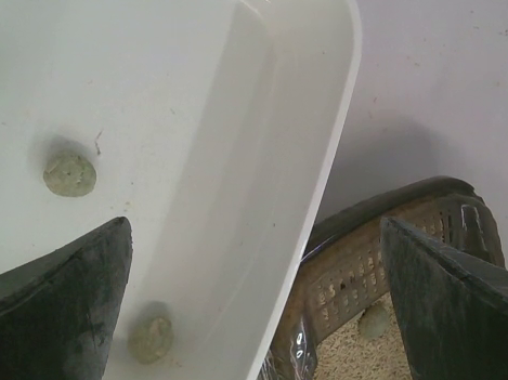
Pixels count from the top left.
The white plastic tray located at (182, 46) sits 21.1 cm from the gripper's fingertips.
